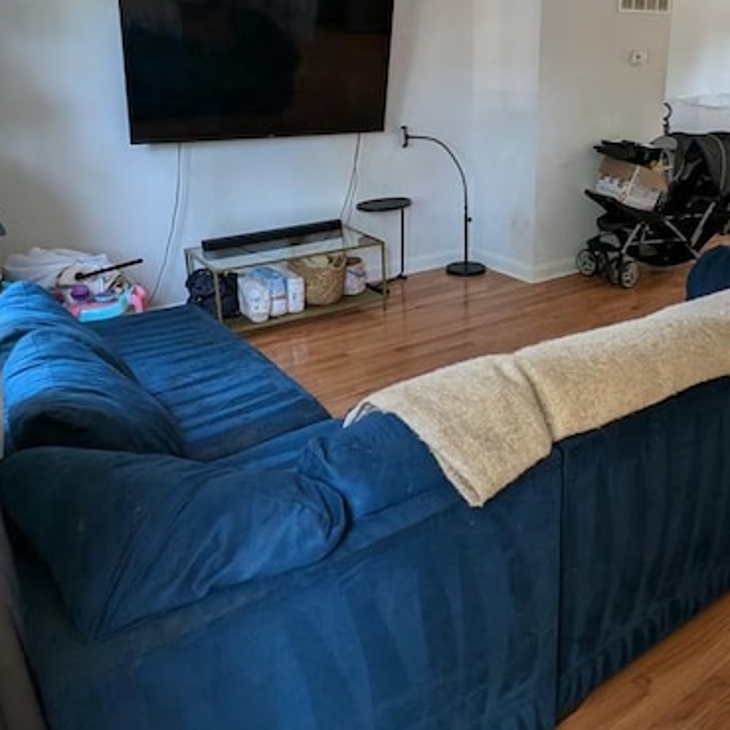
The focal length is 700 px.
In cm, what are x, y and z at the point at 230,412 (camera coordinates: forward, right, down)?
(223, -40, 13)

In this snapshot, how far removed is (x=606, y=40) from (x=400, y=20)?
141 centimetres

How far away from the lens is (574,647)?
5.30 feet

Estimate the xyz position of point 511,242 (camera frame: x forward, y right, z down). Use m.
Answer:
(4.78, 1.04, -0.87)

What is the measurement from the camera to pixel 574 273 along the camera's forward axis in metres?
4.81

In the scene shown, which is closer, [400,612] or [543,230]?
[400,612]

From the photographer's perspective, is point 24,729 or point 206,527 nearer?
point 206,527

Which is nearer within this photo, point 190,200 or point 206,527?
point 206,527

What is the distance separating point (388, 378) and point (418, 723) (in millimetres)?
2132

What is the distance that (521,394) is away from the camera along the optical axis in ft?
4.40

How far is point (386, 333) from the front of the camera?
3.97 metres

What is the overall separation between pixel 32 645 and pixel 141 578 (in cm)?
18

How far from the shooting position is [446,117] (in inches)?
184

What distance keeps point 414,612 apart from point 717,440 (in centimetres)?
86

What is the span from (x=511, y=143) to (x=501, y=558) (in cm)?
377

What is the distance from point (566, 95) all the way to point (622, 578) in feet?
11.9

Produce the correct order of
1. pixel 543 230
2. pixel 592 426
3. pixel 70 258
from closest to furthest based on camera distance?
pixel 592 426 → pixel 70 258 → pixel 543 230

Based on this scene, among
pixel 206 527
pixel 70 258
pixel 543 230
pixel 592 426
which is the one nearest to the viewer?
pixel 206 527

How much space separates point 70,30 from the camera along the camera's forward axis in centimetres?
347

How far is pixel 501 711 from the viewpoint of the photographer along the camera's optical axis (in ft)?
4.93

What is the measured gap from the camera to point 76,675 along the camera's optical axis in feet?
3.46

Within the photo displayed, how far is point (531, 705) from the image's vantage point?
155 cm

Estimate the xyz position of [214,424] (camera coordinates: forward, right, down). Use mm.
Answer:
(2168, -430, 164)
